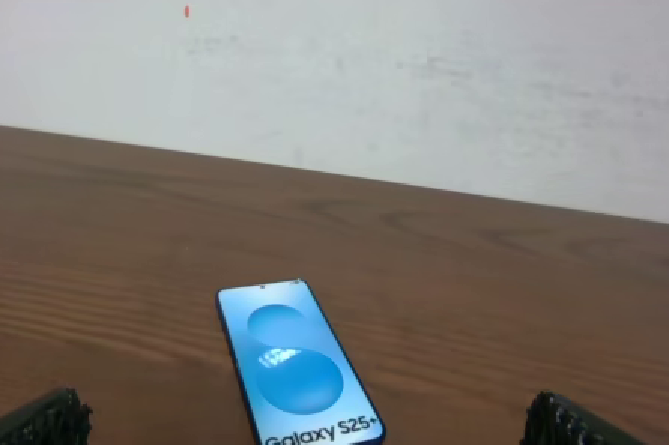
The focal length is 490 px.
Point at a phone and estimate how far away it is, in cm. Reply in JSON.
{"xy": [311, 411], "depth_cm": 29.1}
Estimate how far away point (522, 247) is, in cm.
51.1
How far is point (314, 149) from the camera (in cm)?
59.3
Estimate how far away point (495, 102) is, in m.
0.549
